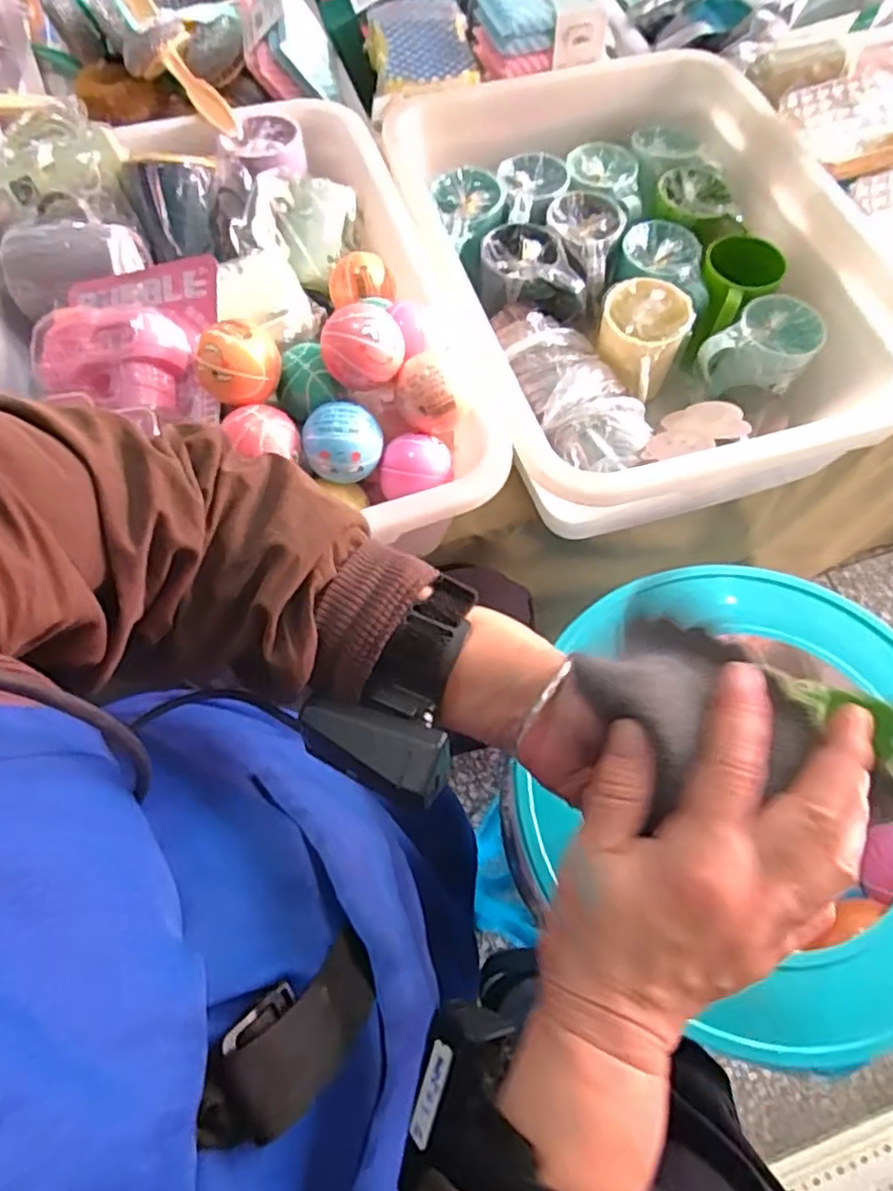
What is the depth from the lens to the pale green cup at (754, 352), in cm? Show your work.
Opposite edges: (708, 397), (812, 307)
Real span across the line of sight ≈ 14.1 cm
Apparent span = √((812 − 708)² + (397 − 307)²) = 138 px
Focal length ≈ 660 px
Distance = focal length × real span / apparent span = 660 × 14.1 / 138 = 67.4 cm
